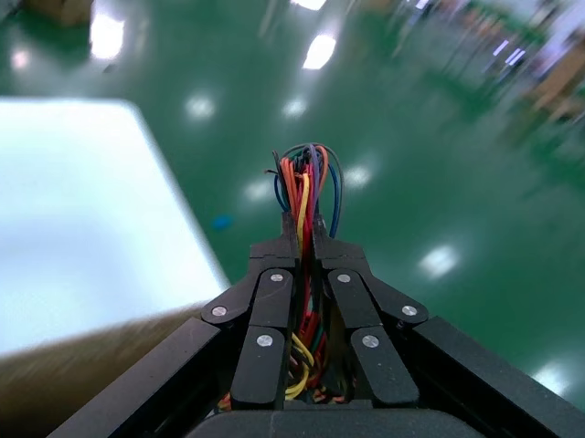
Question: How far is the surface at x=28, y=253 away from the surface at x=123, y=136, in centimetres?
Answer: Roughly 38.8 cm.

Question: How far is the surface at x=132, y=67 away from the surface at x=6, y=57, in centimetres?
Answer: Roughly 64.7 cm.

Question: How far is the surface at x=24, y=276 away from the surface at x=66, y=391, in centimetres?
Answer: Roughly 35.4 cm.

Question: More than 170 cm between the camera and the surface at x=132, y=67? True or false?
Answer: True.

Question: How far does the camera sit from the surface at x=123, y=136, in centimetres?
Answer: Roughly 93.9 cm.

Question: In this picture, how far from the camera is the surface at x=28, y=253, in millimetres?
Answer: Roughly 650 mm.

